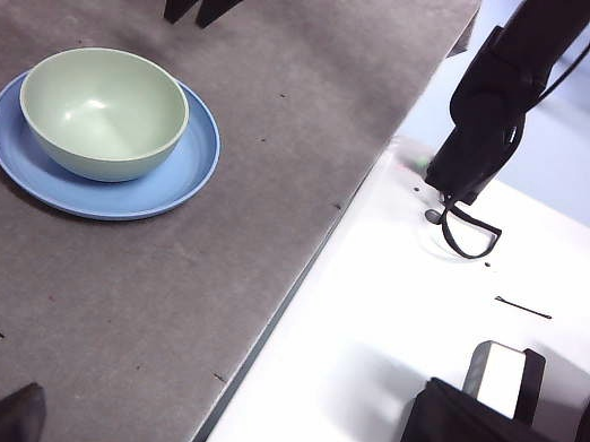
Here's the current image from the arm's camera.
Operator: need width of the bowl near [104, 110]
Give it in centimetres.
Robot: Close to 13.5 centimetres.
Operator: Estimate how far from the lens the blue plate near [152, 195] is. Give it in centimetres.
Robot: It's about 45.8 centimetres away.
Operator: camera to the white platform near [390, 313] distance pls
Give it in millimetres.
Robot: 450 millimetres, roughly.
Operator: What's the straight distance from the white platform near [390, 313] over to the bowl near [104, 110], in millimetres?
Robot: Approximately 323 millimetres.
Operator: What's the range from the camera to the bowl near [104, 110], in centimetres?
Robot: Roughly 48.7 centimetres.
